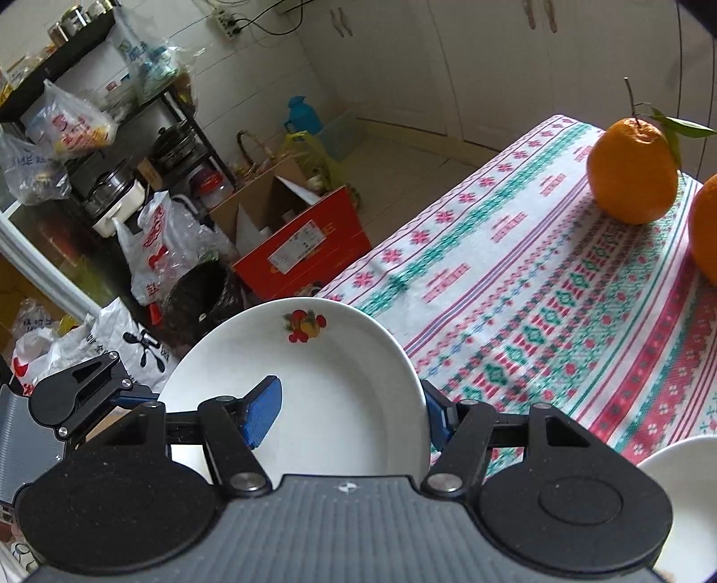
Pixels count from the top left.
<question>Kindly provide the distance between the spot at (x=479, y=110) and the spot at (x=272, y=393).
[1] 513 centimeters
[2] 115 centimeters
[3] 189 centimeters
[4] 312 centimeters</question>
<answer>2</answer>
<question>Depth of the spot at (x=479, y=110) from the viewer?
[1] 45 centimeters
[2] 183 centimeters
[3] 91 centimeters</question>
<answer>3</answer>
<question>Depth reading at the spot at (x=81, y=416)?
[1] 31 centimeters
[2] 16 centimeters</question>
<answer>2</answer>
